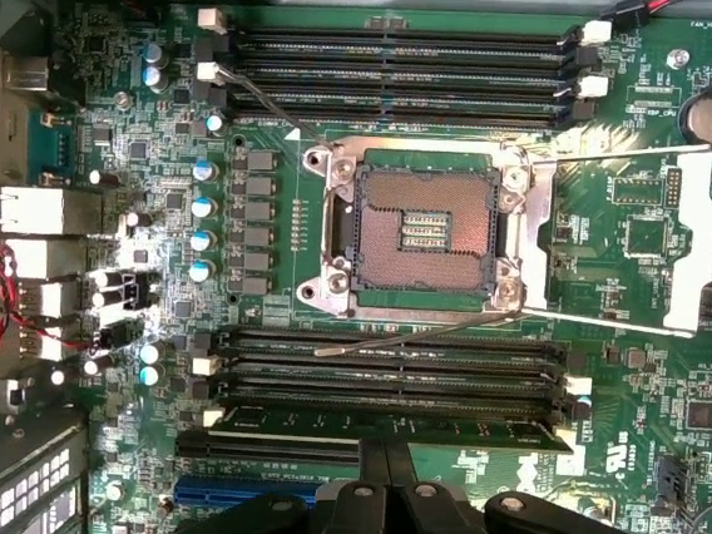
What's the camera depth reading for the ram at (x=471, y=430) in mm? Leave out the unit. 193
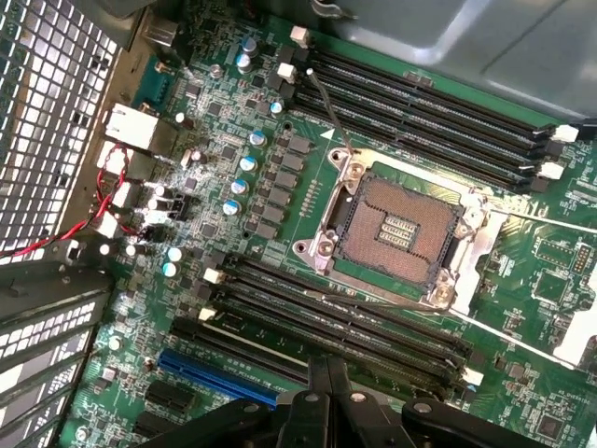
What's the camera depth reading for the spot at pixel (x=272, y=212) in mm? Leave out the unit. 205
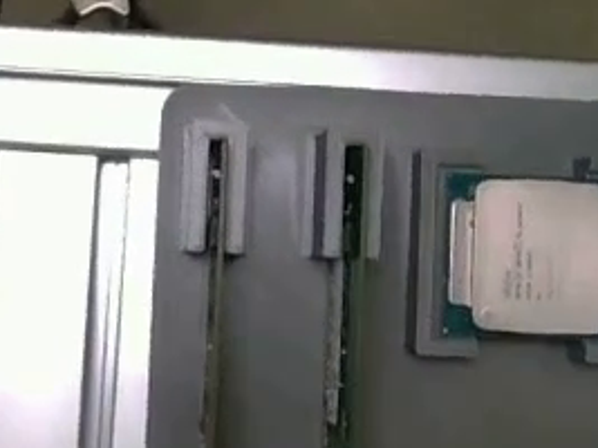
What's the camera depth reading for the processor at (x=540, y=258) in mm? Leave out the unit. 249
